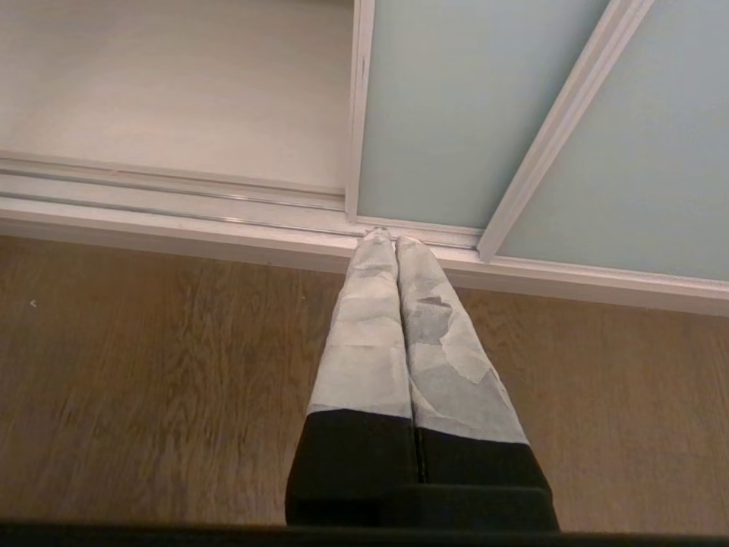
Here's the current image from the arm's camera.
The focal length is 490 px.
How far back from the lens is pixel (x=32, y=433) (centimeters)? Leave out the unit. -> 63.5
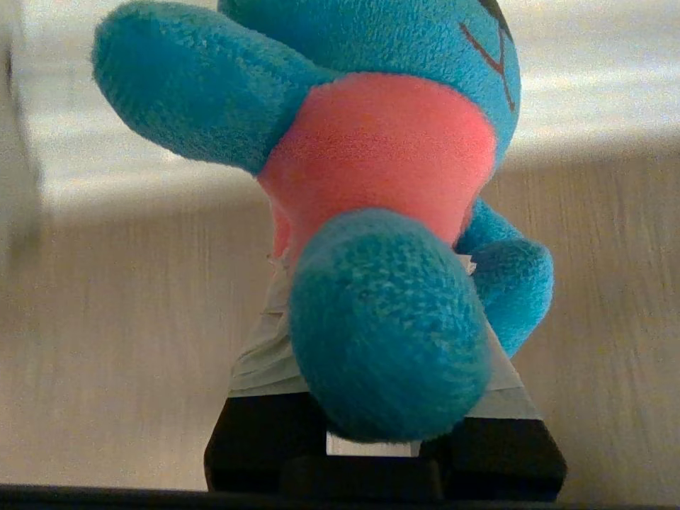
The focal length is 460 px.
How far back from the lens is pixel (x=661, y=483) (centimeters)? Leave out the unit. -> 59.4
